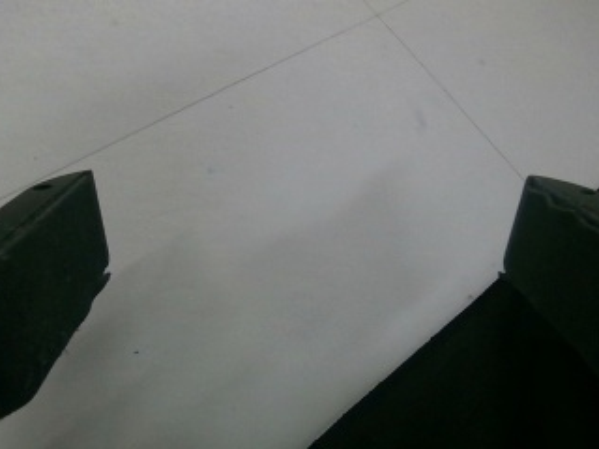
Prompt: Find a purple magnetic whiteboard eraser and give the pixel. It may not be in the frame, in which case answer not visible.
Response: not visible

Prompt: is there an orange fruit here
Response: No.

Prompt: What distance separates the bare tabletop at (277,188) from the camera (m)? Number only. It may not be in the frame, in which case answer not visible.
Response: 0.139

